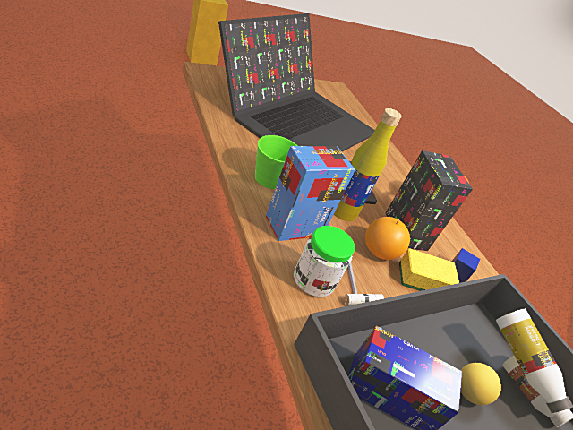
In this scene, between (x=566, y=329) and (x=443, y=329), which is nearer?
(x=443, y=329)

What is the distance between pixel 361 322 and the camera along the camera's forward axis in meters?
0.65

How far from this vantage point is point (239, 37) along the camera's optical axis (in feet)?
3.27

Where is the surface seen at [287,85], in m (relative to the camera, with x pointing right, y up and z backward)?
(0.004, 0.343, -1.162)

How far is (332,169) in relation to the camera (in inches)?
27.51

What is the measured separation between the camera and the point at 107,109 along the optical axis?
2.49m

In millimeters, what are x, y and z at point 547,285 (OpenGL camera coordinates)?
(1474, -397, -2478)

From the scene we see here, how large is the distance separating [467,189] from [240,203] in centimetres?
41.0

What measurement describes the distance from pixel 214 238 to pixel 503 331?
4.870 ft

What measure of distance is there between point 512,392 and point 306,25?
0.98m

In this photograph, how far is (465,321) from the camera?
2.493 ft

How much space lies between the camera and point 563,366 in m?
0.68

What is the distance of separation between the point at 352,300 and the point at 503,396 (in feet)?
0.87

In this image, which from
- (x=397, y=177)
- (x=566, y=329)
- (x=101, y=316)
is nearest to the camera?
(x=397, y=177)

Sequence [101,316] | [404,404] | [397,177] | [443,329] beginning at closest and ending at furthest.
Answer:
[404,404] → [443,329] → [397,177] → [101,316]

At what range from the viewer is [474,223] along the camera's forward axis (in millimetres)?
2738

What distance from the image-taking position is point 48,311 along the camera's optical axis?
151.3cm

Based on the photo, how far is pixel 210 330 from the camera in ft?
5.39

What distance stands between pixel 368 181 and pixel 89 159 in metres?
1.74

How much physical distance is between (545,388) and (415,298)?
0.21 metres

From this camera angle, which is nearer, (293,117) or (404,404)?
(404,404)

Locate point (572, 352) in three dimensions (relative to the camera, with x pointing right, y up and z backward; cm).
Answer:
(43.9, -21.1, -67.3)

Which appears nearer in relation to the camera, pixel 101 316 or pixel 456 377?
pixel 456 377
